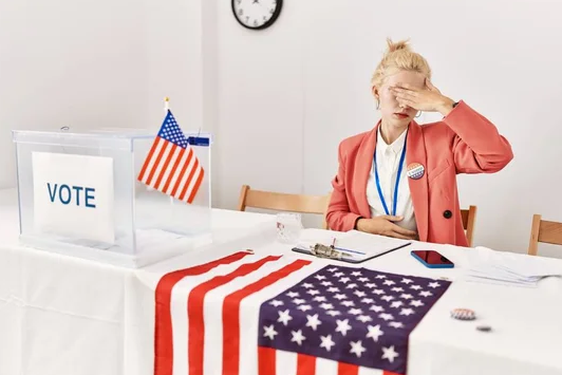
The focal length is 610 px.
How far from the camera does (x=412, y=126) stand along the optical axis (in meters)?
2.25

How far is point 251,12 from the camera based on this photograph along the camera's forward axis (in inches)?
138

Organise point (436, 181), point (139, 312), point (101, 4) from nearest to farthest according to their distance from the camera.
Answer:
1. point (139, 312)
2. point (436, 181)
3. point (101, 4)

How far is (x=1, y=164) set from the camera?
2751 mm

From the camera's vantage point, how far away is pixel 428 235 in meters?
2.18

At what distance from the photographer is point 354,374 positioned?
1.12 m

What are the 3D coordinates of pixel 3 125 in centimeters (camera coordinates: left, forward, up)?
(125, 272, 28)

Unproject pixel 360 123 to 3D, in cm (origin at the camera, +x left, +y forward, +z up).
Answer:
(-43, 328, 35)

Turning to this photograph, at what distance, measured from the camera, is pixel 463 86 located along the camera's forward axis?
3.00 m

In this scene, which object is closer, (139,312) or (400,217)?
(139,312)

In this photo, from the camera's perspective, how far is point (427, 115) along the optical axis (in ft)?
10.2

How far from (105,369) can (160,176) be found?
474 mm

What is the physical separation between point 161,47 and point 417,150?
1.92 meters

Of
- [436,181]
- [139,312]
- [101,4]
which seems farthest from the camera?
[101,4]

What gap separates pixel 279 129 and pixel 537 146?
139 centimetres

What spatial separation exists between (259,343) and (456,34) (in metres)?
2.25

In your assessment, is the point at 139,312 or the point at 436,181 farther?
the point at 436,181

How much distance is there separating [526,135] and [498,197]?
33 cm

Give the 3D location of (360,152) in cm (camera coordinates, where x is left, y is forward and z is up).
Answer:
(-31, 233, 13)

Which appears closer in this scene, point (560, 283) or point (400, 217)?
point (560, 283)

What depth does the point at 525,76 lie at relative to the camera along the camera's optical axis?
284cm

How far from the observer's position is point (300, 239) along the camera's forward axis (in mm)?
1842

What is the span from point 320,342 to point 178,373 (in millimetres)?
367
